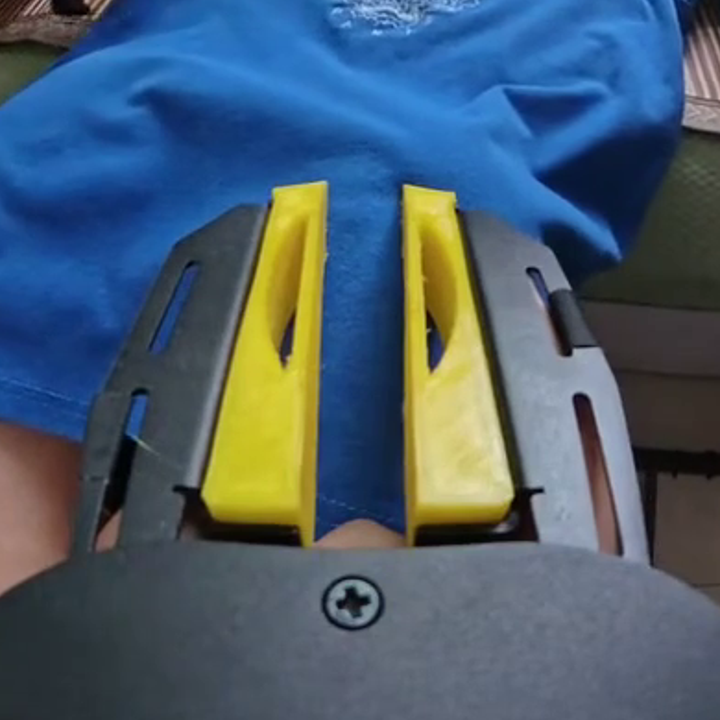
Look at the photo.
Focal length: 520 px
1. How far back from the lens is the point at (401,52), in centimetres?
30.6 centimetres from the camera.
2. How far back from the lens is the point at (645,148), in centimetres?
27.8 centimetres from the camera.
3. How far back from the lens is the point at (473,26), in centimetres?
31.2 centimetres from the camera.
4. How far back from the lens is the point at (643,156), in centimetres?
28.1 centimetres from the camera.
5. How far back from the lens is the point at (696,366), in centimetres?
68.5 centimetres from the camera.
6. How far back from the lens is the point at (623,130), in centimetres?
27.2 centimetres from the camera.
